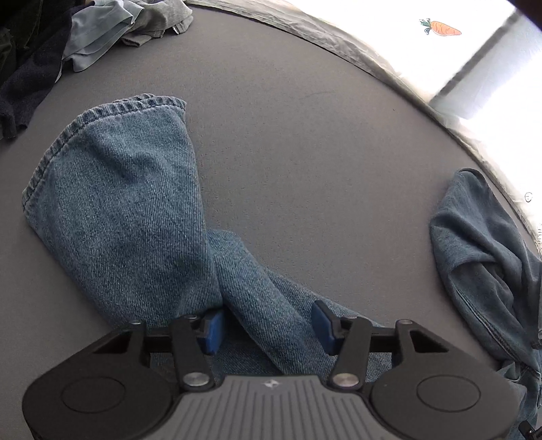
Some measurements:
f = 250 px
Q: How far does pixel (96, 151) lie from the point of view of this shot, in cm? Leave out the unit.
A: 12.1
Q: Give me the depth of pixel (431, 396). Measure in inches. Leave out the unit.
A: 1.8
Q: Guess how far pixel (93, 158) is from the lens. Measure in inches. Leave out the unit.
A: 4.8
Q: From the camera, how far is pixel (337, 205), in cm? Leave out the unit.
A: 22.2
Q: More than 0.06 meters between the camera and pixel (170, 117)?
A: Yes.
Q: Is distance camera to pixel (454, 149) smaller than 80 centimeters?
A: Yes.
